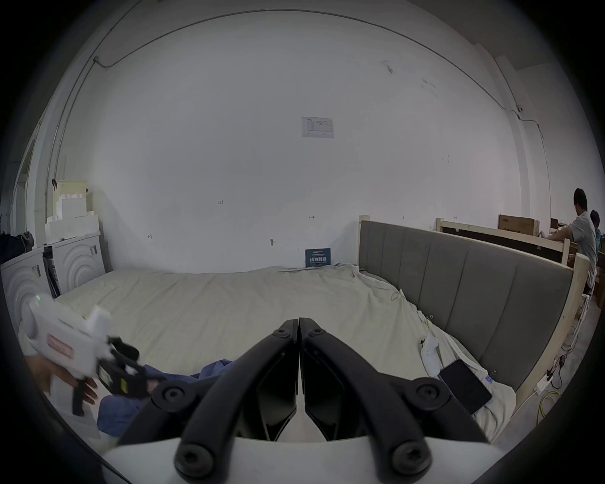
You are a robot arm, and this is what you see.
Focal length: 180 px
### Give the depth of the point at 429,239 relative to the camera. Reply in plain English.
It's about 0.519 m away.

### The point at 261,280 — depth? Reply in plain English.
Roughly 0.958 m from the viewpoint.

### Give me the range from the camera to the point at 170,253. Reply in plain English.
I'd say 1.103 m.

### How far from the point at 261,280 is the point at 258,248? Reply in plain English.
0.291 m

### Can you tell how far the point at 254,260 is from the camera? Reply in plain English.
Its depth is about 1.191 m.

